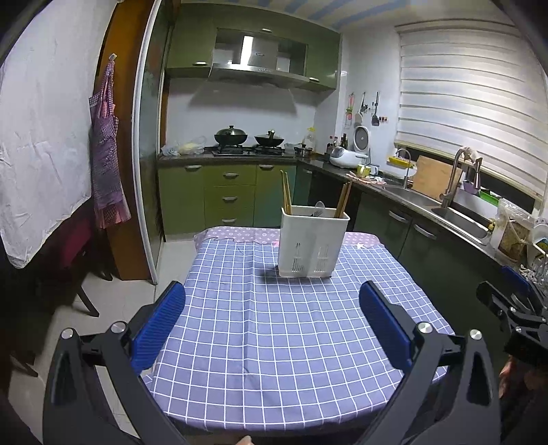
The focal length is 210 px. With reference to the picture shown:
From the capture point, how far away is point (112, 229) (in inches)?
43.85

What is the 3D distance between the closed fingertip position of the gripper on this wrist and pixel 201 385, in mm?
240

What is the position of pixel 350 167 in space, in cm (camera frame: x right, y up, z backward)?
(67.3, 48.7, -165.9)

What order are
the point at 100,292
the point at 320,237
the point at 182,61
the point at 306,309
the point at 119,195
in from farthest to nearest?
1. the point at 182,61
2. the point at 100,292
3. the point at 119,195
4. the point at 320,237
5. the point at 306,309

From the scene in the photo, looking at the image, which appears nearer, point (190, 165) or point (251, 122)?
point (190, 165)

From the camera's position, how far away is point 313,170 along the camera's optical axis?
1.693 metres

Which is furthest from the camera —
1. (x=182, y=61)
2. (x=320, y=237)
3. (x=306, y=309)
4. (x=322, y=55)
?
(x=322, y=55)

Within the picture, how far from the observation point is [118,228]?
3.704 ft

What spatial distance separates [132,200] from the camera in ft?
3.569

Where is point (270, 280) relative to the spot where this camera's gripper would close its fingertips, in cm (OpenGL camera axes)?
(-0.1, -9.2, -33.6)

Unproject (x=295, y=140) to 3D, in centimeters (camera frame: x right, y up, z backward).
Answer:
(28.4, 100.7, -238.1)

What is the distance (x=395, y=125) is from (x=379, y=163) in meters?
0.384

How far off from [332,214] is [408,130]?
152.6 cm

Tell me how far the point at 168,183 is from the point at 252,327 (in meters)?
1.617

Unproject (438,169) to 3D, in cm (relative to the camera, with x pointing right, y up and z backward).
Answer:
(117.9, 38.6, -109.9)

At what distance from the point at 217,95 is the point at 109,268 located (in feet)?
6.368

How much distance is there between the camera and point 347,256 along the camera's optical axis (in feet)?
1.921

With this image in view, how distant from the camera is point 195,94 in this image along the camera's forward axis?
178.2 cm

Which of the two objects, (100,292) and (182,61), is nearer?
(100,292)

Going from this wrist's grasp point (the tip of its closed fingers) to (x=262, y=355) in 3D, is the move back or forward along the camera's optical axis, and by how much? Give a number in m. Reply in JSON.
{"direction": "forward", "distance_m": 0.160}

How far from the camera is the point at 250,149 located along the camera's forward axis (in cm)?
203.5

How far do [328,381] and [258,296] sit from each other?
0.739ft

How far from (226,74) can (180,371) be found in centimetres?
217.3

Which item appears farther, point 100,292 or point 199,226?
point 199,226

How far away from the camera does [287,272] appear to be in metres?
0.477

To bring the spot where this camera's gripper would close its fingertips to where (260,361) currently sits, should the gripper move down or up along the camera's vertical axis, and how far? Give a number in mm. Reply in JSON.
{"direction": "down", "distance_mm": 179}

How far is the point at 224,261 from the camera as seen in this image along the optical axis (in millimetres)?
519
